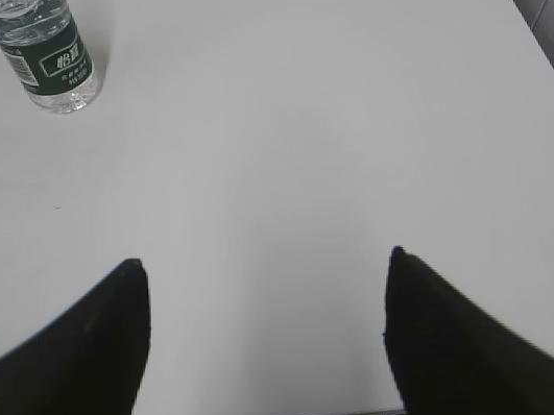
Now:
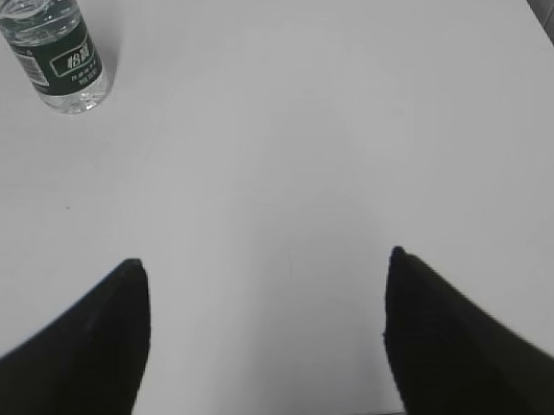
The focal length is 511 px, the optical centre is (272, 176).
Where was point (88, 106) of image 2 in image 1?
[78, 106]
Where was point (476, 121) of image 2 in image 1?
[465, 121]
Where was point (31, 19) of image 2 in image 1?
[21, 18]
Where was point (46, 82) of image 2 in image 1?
[35, 82]
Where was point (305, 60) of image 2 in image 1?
[296, 61]
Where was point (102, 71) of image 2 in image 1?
[92, 71]
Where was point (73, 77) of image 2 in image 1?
[63, 77]
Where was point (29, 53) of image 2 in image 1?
[18, 53]
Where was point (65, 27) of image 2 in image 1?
[55, 27]
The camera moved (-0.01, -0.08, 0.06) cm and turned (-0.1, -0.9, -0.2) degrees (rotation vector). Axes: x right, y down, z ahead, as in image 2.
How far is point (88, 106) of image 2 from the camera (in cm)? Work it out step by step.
Same point in image 1: (78, 106)
Lens distortion: small
Without the rotation = (78, 106) rotated by (0.1, 0.9, 0.2) degrees = (87, 105)
Disparity in x = 87 - 88 = -1 px, too small to triangulate
Depth ≈ 44.8 cm
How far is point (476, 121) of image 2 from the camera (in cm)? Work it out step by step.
Same point in image 1: (465, 121)
Lens distortion: small
Without the rotation = (465, 121) rotated by (0.1, 0.9, 0.2) degrees = (474, 120)
Disparity in x = 474 - 476 = -2 px, too small to triangulate
Depth ≈ 42.8 cm
